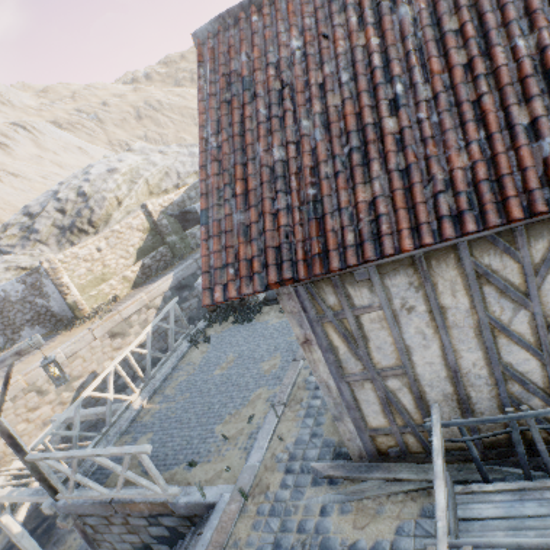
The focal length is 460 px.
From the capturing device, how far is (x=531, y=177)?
424 centimetres

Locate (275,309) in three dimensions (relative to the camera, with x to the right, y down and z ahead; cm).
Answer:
(-3, 101, 1271)

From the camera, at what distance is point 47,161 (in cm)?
7741

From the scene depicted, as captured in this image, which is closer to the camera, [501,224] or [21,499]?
[501,224]

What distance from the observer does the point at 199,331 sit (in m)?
13.2

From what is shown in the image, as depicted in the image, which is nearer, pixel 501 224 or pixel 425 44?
pixel 501 224

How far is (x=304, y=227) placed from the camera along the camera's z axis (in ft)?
17.5

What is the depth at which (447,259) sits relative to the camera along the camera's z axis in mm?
4709

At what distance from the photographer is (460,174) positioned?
4.58 metres

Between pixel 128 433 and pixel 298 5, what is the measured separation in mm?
8446

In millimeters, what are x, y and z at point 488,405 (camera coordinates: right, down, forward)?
(2411, 1506, 5278)

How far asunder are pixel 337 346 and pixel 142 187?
27701 millimetres

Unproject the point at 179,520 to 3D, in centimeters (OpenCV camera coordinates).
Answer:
(-164, 420, 745)

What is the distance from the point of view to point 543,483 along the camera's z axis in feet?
15.9

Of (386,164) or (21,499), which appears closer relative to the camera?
(386,164)

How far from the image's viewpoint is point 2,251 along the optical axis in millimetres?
29208

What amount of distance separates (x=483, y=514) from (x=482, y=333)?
1932 mm

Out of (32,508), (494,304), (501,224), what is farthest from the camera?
(32,508)

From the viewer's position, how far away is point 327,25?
6.12 m

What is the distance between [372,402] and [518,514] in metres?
1.89

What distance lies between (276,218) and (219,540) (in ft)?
14.2

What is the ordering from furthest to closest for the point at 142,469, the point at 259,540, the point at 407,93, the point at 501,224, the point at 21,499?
1. the point at 21,499
2. the point at 142,469
3. the point at 259,540
4. the point at 407,93
5. the point at 501,224

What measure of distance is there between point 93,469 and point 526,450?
771 centimetres
